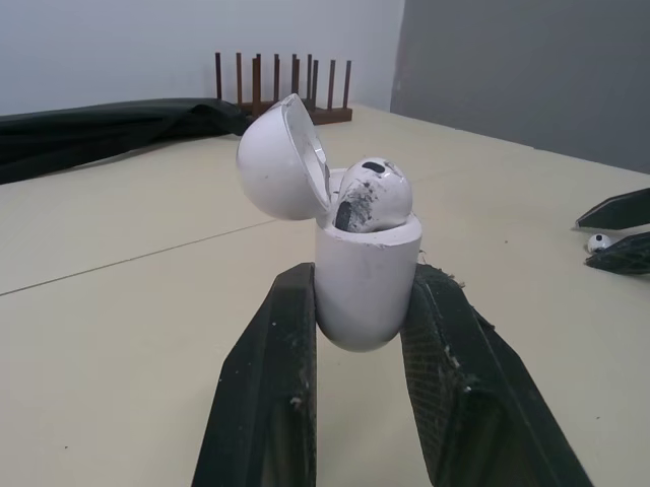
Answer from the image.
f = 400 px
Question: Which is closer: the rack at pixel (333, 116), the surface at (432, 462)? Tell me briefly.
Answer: Looks like the surface at (432, 462).

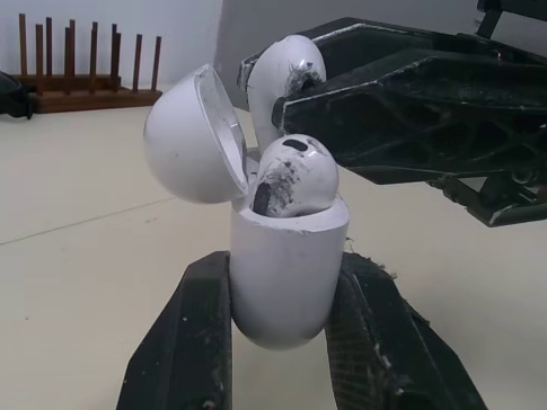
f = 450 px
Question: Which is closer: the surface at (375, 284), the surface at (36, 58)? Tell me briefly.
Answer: Looks like the surface at (375, 284).

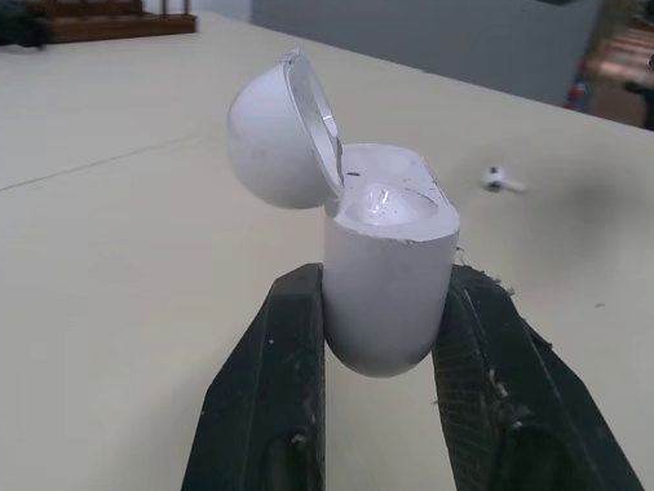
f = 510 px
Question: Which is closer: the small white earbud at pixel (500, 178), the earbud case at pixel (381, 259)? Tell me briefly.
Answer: Looks like the earbud case.

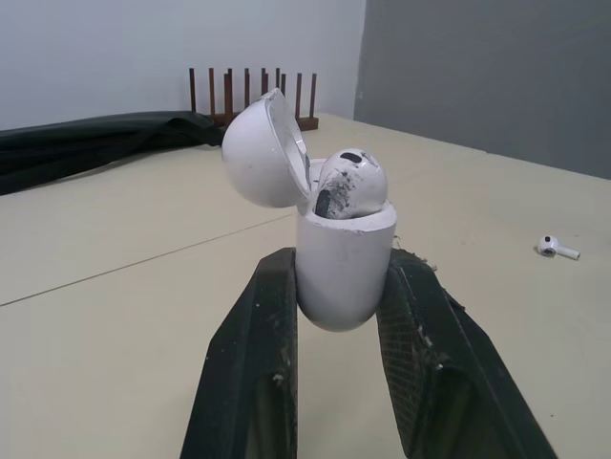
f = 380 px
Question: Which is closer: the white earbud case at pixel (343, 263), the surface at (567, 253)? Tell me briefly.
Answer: Looks like the white earbud case at pixel (343, 263).

